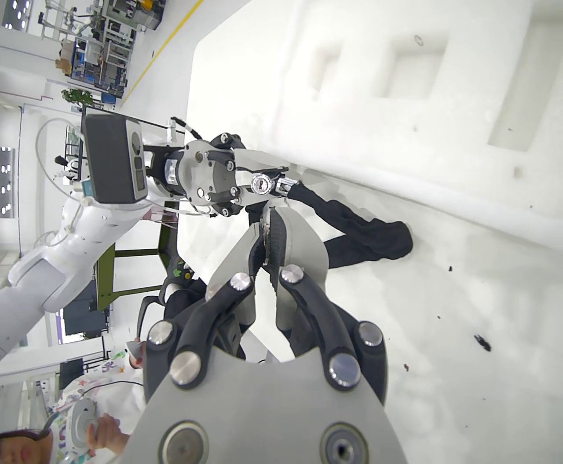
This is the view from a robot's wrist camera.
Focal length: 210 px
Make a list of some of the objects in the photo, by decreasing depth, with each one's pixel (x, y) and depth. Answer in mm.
- green potted plant: [80, 97]; 4332 mm
- green metal frame: [167, 248]; 1252 mm
- black cloth strap: [181, 299]; 673 mm
- black cloth strap: [362, 240]; 200 mm
- white foam tray: [453, 109]; 143 mm

